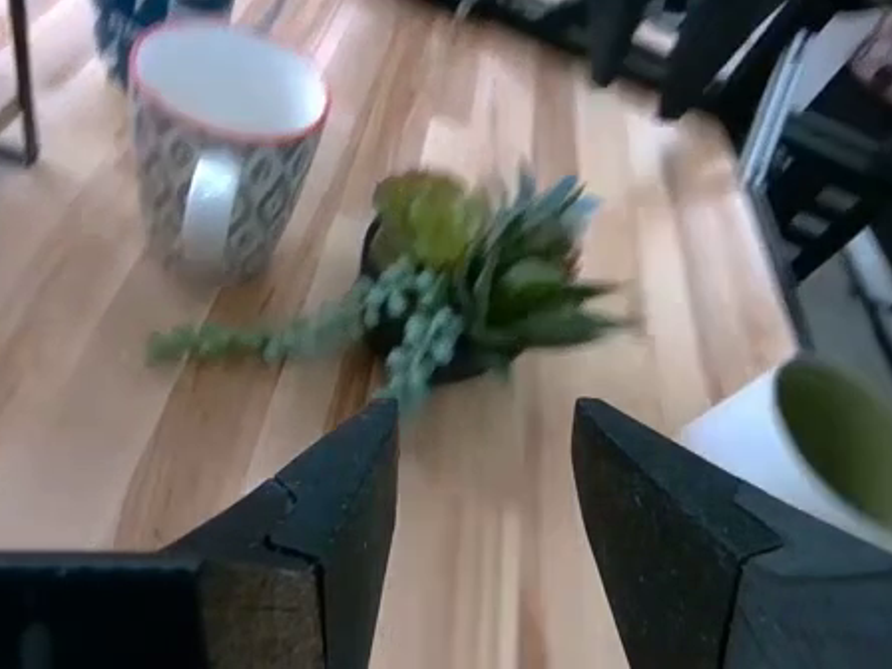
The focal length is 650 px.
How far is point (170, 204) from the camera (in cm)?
28.4
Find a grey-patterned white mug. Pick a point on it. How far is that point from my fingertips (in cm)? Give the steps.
Where the fingertips would meet: pixel (496, 429), depth ≈ 11.0 cm
Grey-patterned white mug: pixel (229, 98), depth ≈ 28.7 cm
Ahead = object depth − fingertip depth = 28.7 − 11.0 = 17.7 cm
Right of the fingertips ≈ -10.2 cm
Down from the fingertips ≈ -11.6 cm
Straight-line distance = √(ahead² + right² + down²) = √(17.7² + (-10.2)² + (-11.6)²) = 23.5 cm
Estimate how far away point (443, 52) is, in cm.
58.0
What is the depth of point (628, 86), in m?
0.676
